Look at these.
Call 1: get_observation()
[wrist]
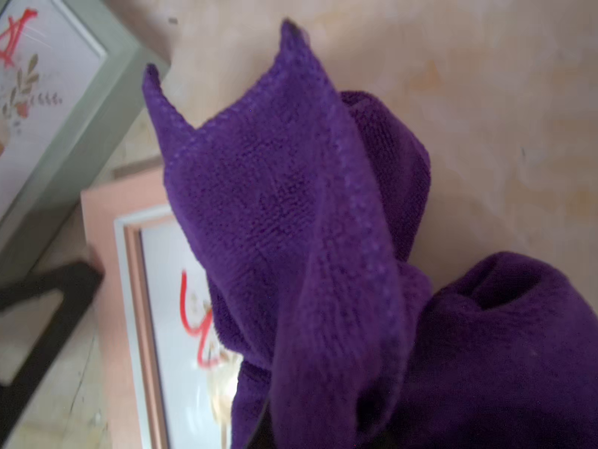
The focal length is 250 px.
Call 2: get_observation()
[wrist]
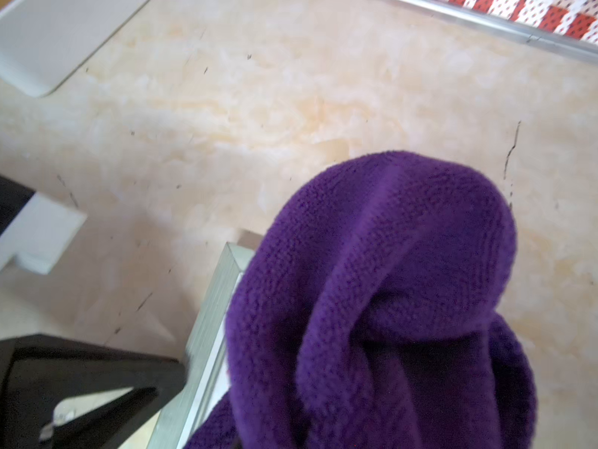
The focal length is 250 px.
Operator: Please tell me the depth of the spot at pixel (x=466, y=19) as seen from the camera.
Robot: 295 mm
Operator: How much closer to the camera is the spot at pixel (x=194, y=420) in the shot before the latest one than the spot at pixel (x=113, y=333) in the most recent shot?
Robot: 62 mm
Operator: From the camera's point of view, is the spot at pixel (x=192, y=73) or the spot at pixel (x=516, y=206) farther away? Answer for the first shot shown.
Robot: the spot at pixel (x=192, y=73)
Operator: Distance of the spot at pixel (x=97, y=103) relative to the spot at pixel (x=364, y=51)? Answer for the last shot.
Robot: 295 mm
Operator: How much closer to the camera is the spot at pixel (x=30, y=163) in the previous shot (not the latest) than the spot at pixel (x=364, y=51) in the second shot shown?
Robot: 99 mm
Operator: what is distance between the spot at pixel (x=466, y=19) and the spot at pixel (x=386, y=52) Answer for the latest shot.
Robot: 121 mm
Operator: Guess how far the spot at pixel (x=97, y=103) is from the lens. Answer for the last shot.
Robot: 279 mm
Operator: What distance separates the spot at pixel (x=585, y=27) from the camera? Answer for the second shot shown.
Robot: 268 mm
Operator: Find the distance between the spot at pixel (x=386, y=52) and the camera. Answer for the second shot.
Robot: 277 mm
